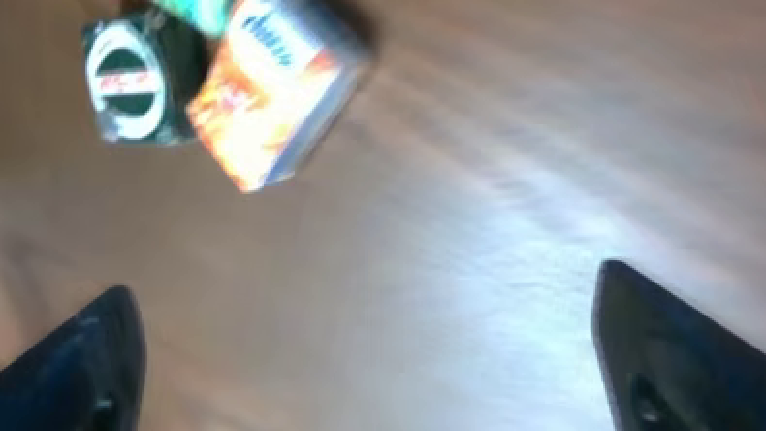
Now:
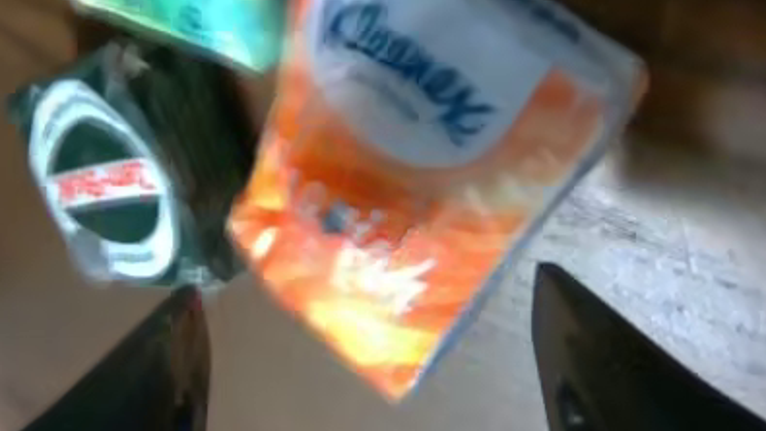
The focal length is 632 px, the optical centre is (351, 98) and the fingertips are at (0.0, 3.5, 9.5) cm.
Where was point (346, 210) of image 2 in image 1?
[238, 97]
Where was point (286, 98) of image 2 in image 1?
[221, 49]
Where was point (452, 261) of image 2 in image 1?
[277, 123]
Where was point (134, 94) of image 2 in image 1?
[156, 37]
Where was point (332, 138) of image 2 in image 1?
[237, 66]
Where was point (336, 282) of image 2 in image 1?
[229, 130]
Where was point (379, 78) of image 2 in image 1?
[258, 46]
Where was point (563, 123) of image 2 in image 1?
[321, 71]
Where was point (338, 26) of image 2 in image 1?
[247, 23]
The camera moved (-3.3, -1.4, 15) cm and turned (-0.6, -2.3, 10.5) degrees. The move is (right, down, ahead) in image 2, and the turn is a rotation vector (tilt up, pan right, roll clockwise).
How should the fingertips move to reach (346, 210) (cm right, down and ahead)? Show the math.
Same point in image 1: (238, 97)
Lens distortion: small
Corrected for the turn = (238, 97) rotated by (0.6, 2.3, -10.5) degrees = (265, 109)
Shift in y = 109 - 210 = -101 px
Pixels from centre = 109 - 98 = 11 px
Depth = (focal length · move down - pixels from centre · move ahead) / shift = (632 · (-1.4) - 11 · 15) / (-101) = (-884.8 - 165) / (-101) = -1049.8 / (-101) = 10.4 cm
Right of the camera = (x - centre x) · depth / focal length = (346 - 351) · 10.4 / 632 = -0.1 cm
Down from the camera = (y - centre y) · depth / focal length = (210 - 98) · 10.4 / 632 = 1.8 cm
From the fingertips = (right, down, depth) - fingertips = (-0.1, 1.8, 10.4) - (0.0, 3.5, 9.5) = (-0.1, -1.7, 0.9) cm
Is that point where the fingertips would close? no
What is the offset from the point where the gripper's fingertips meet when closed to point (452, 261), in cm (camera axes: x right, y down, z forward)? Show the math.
Same point in image 1: (277, 123)
Lens distortion: small
Corrected for the turn = (277, 123) rotated by (0.6, 2.3, -10.5) degrees = (308, 127)
Shift in x = 308 - 452 = -144 px
Pixels from centre = 308 - 351 = -43 px
Depth = (focal length · move right - pixels from centre · move ahead) / shift = (632 · (-3.3) - (-43) · 15) / (-144) = (-2085.6 - (-645)) / (-144) = -1440.6 / (-144) = 10.0 cm
Right of the camera = (x - centre x) · depth / focal length = (452 - 351) · 10.0 / 632 = 1.6 cm
Down from the camera = (y - centre y) · depth / focal length = (261 - 98) · 10.0 / 632 = 2.6 cm
From the fingertips = (right, down, depth) - fingertips = (1.6, 2.6, 10.0) - (0.0, 3.5, 9.5) = (1.6, -0.9, 0.5) cm
Is that point where the fingertips would close? maybe
